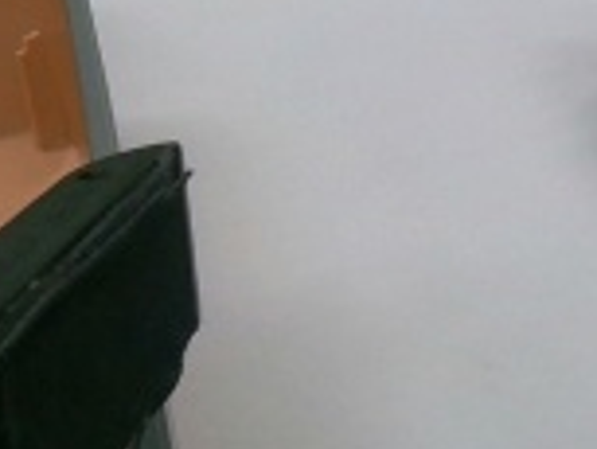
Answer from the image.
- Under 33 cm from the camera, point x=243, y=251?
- yep
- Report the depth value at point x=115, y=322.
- It's 8.5 cm away.
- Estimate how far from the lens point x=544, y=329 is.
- I'd estimate 22.7 cm.
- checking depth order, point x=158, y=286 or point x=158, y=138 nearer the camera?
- Point x=158, y=286 is in front.
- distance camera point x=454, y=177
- Looks like 27.4 cm.
